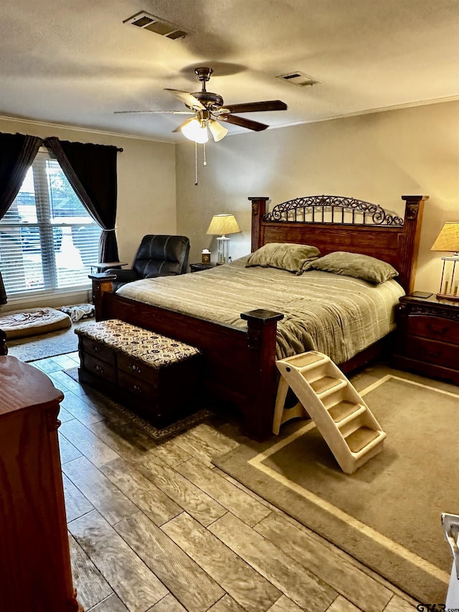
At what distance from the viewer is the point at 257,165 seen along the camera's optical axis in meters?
5.25

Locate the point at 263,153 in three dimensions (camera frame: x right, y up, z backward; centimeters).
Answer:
(44, 196, -516)

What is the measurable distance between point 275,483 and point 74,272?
4.50 m

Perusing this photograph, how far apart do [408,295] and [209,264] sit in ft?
8.83

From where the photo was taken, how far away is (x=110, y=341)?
2979mm

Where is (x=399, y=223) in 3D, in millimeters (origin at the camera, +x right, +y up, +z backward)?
(1700, 826, -4035)

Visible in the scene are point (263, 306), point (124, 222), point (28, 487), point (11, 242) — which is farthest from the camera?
point (124, 222)

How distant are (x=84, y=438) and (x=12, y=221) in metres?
3.51

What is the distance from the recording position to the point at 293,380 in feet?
7.84

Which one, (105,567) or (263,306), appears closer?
(105,567)

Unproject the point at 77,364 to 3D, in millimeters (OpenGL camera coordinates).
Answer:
(-1445, -553, -3836)

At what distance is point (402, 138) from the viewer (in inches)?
155

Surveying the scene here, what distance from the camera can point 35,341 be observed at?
175 inches

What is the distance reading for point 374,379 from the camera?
3553 mm

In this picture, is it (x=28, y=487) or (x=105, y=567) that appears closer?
(x=28, y=487)

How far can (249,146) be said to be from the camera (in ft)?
17.4

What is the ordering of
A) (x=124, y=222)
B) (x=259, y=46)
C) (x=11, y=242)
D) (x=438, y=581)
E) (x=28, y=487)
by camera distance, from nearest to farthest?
(x=28, y=487) → (x=438, y=581) → (x=259, y=46) → (x=11, y=242) → (x=124, y=222)

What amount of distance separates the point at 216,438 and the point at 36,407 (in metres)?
1.67

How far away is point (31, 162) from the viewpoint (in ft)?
15.8

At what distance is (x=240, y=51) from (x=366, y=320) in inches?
84.5

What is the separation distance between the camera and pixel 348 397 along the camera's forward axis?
2584 millimetres

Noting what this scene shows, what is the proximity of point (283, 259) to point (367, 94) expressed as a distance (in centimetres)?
170

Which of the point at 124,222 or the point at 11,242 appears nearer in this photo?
the point at 11,242
